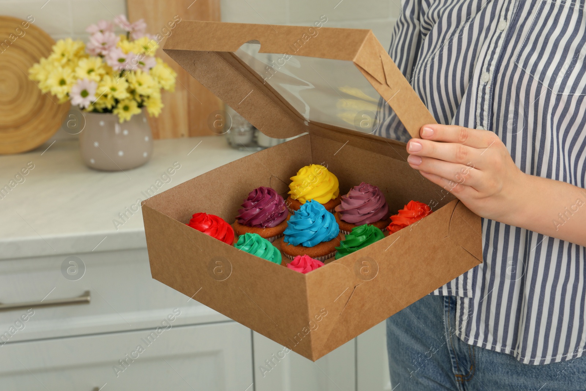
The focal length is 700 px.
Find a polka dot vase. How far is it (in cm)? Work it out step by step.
Position in the image: (115, 141)
Opposite edges: (79, 140), (152, 142)
Size in the image = √((152 - 79)² + (142 - 140)²) = 73 px
Physical size ≈ 12.0 cm
Depth = focal length · physical size / size in the image = 700 · 12.0 / 73 = 115.1 cm
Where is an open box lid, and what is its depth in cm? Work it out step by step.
Position in the image: (297, 77)
Opposite edges: (163, 48), (430, 114)
Size in the image = √((430 - 163)² + (114 - 48)²) = 275 px
Physical size ≈ 26.6 cm
Depth = focal length · physical size / size in the image = 700 · 26.6 / 275 = 67.7 cm
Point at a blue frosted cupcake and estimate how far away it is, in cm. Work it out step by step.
Position in the image: (311, 232)
Opposite edges: (284, 254), (333, 216)
Size in the image = √((333 - 284)² + (254 - 216)²) = 62 px
Physical size ≈ 7.1 cm
Depth = focal length · physical size / size in the image = 700 · 7.1 / 62 = 80.2 cm
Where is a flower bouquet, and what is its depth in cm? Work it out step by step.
Position in the image: (107, 71)
Opposite edges: (29, 70), (176, 74)
Size in the image = √((176 - 29)² + (74 - 70)²) = 147 px
Physical size ≈ 23.7 cm
Depth = focal length · physical size / size in the image = 700 · 23.7 / 147 = 112.9 cm
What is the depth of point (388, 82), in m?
0.57
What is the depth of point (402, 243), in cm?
61.1
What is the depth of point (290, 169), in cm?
85.8
